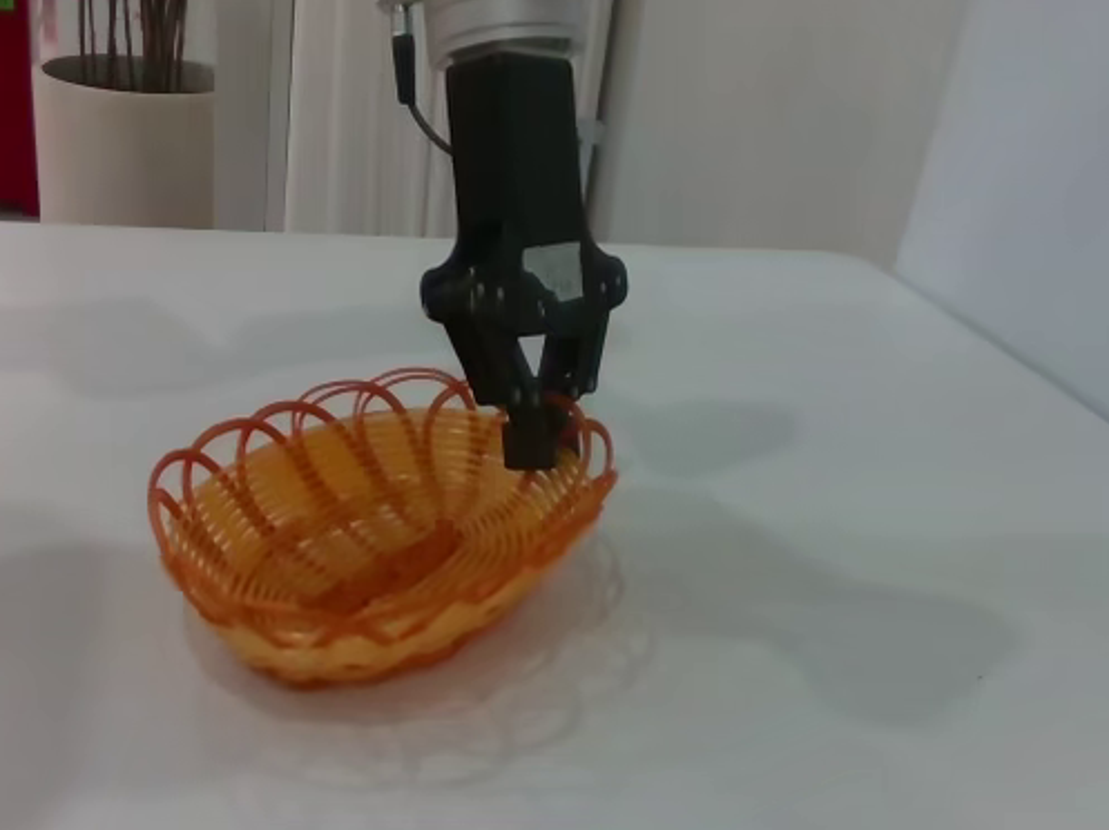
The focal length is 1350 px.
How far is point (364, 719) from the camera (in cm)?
41.6
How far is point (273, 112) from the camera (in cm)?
238.1
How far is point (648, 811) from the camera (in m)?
0.389
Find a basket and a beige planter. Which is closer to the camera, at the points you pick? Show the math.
Basket: at (351, 543), depth ≈ 50.9 cm
Beige planter: at (123, 157), depth ≈ 247.8 cm
Depths: 50.9 < 247.8
Closer to the camera: basket
